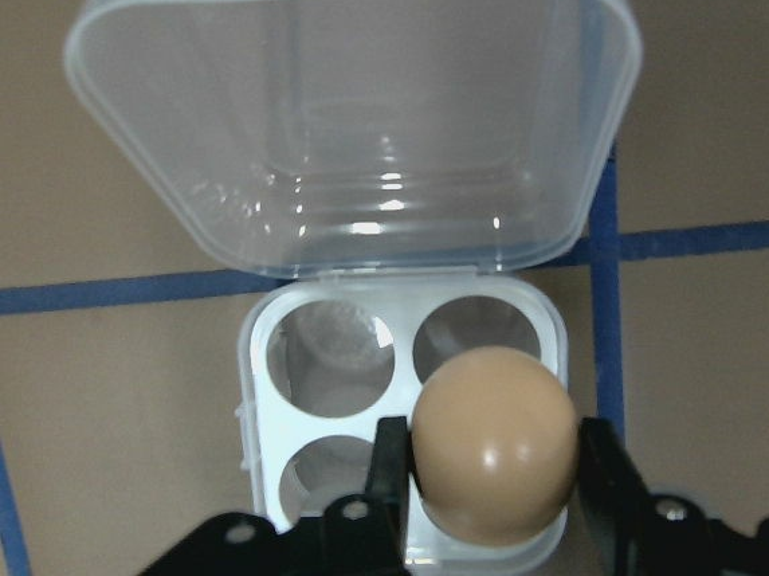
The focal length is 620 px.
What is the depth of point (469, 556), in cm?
21.6
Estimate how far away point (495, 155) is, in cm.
22.3
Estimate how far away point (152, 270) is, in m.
0.242
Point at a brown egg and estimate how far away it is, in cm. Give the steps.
Location: (494, 443)
Edges: (495, 347), (495, 547)
Size in the image = 547 - 347 = 200 px
Real size ≈ 4.6 cm
Depth = focal length * real size / size in the image = 620 * 4.6 / 200 = 14.3 cm
